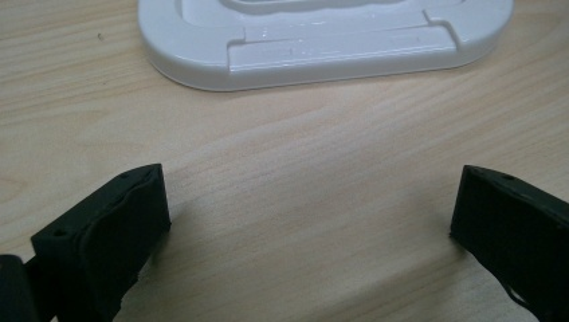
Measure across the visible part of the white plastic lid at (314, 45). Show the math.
Actual span: about 14.5 cm
Opposite edges: (146, 45), (493, 45)
Span in the image = 493 - 146 = 347 px
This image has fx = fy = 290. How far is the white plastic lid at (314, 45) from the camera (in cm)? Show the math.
Depth = focal length * actual span / span in the image = 290 * 14.5 / 347 = 12.1 cm
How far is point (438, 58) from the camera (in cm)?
12.0
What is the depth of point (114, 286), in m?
0.064
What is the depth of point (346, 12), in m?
0.130
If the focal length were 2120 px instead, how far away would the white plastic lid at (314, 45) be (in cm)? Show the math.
Depth = focal length * actual span / span in the image = 2120 * 14.5 / 347 = 88.6 cm
